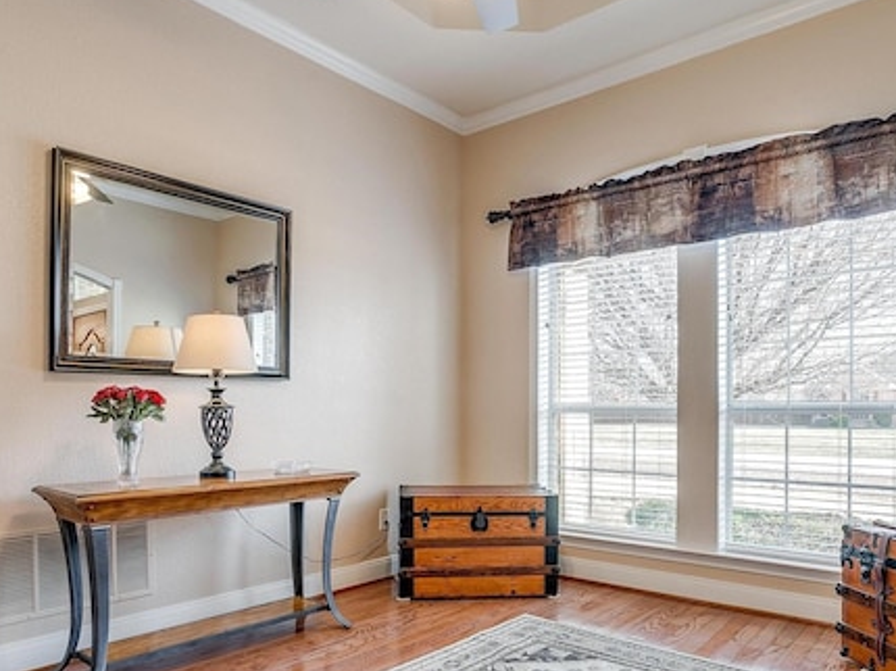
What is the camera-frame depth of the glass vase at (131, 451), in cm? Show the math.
Opposite edges: (128, 420), (128, 483)
Physical size across the view ~ 25.0 cm
Size in pixels = 483 - 420 = 63 px
Focal length ~ 660 px
Distance from the camera = focal length * physical size / size in pixels = 660 * 25.0 / 63 = 261.9 cm
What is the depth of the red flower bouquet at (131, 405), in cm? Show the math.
Opposite edges: (90, 404), (166, 401)
Physical size across the view ~ 29.8 cm
Size in pixels = sqrt((166 - 90)**2 + (404 - 401)**2) = 76 px
Distance from the camera = focal length * physical size / size in pixels = 660 * 29.8 / 76 = 258.8 cm
